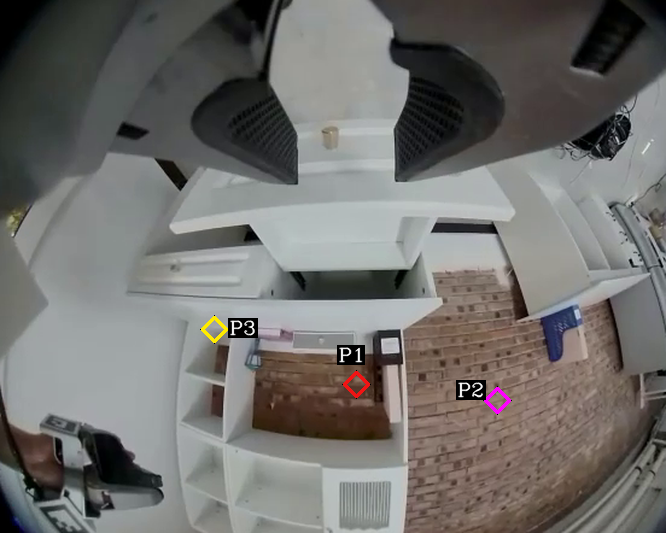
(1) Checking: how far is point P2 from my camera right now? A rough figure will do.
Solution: 62 cm
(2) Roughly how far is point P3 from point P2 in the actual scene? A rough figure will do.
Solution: 163 cm
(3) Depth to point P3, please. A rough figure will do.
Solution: 87 cm
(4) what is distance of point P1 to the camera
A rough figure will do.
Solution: 82 cm
